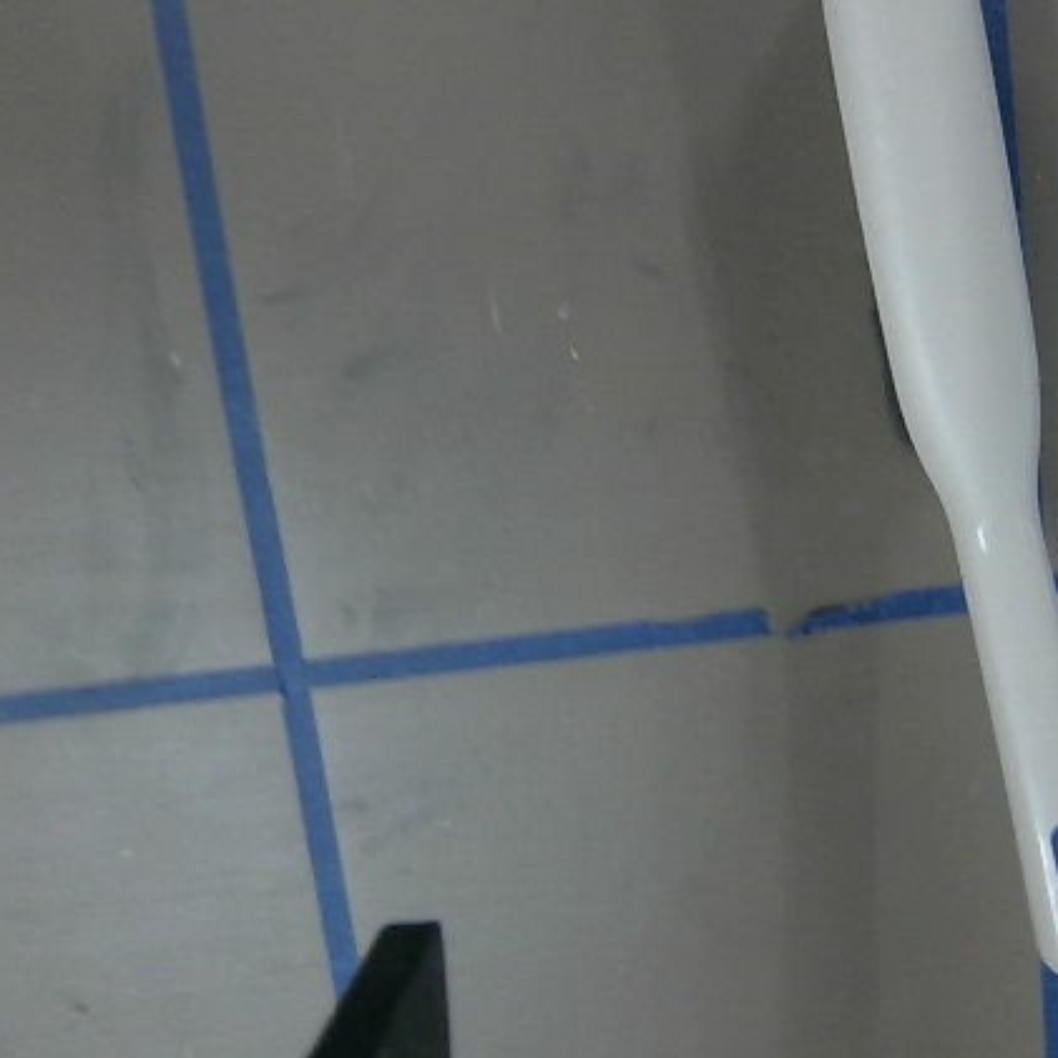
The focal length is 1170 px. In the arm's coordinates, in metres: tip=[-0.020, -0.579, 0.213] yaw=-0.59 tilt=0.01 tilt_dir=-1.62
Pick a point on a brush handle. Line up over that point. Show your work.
Brush handle: at (913, 76)
Going straight down, the gripper lands at: (742, 625)
Offset right in the image: about 0.045 m
Offset up in the image: about 0.153 m
Image right, in the arm's axes = (cos(yaw), sin(yaw)) = (cos(-0.59), sin(-0.59)) = (0.831, -0.556)
Image up, in the arm's axes = (-sin(yaw), cos(yaw)) = (0.556, 0.831)
Move = offset right * image right + offset up * image up = 0.045 * (0.831, -0.556) + 0.153 * (0.556, 0.831) = (0.122, 0.102) m
New position = tip + move = (-0.020, -0.579) + (0.122, 0.102) = (0.102, -0.477) m
Length of the move = sqrt(0.122^2 + 0.102^2) = 0.159 m
Lined up before the move (within 0.02 m)? 0.159 >= 0.02, so no
